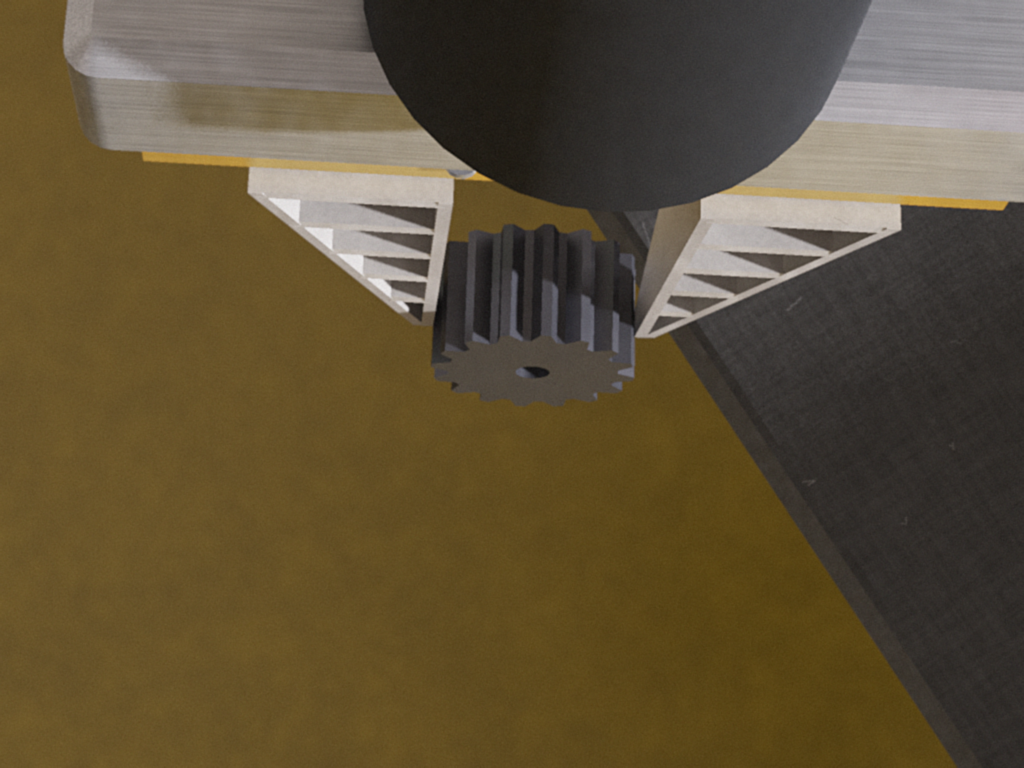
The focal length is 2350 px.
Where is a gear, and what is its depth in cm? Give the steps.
Location: (535, 316)
Endpoints: (435, 315), (634, 315)
Apparent span = 634 − 435 = 199 px
True span ≈ 3.5 cm
Depth = focal length × true span ÷ apparent span = 2350 × 3.5 ÷ 199 = 41.3 cm
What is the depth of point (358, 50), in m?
0.303
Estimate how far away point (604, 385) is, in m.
0.417
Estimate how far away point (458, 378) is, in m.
0.416
